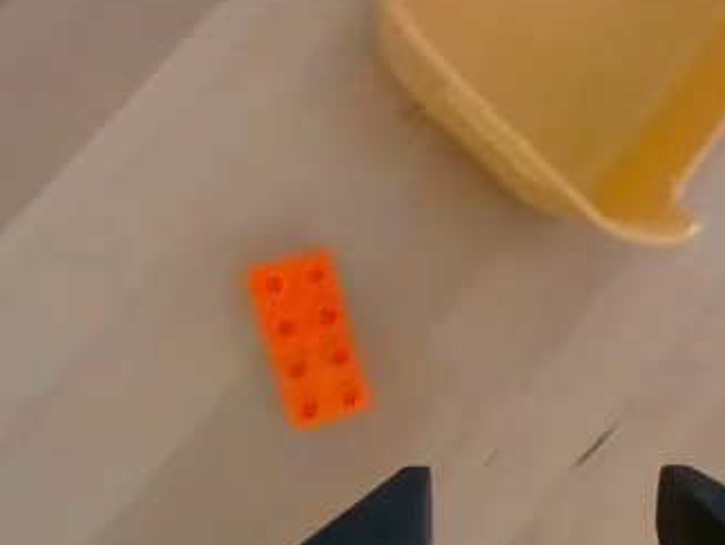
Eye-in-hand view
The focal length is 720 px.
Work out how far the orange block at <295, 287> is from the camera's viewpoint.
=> 27 cm
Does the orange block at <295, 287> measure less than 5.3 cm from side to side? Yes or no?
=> yes
